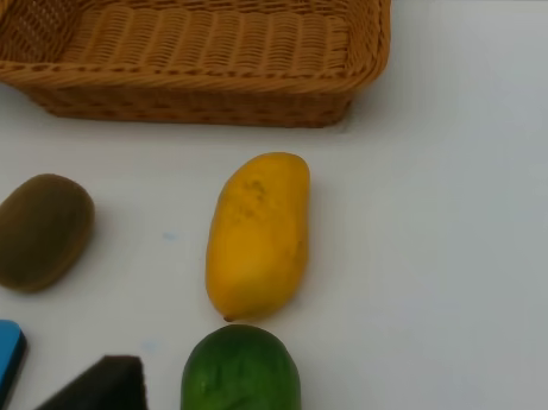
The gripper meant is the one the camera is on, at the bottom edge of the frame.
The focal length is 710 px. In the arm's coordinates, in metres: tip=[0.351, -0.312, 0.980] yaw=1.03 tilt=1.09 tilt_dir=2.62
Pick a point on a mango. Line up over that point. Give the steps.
Mango: at (259, 232)
Spot straight below the gripper: below the image
Error right in the image: about -0.066 m
Error up in the image: about 0.196 m
Image right, in the arm's axes = (cos(yaw), sin(yaw)) = (cos(1.03), sin(1.03)) = (0.515, 0.857)
Image up, in the arm's axes = (-sin(yaw), cos(yaw)) = (-0.857, 0.515)
Move = error right * image right + error up * image up = -0.066 * (0.515, 0.857) + 0.196 * (-0.857, 0.515) = (-0.202, 0.044) m
Target = tip + move = (0.351, -0.312) + (-0.202, 0.044) = (0.149, -0.268) m
Length of the move = sqrt((-0.202)^2 + 0.044^2) = 0.207 m
Lined up to begin with (within 0.02 m)? 0.207 >= 0.02, so no
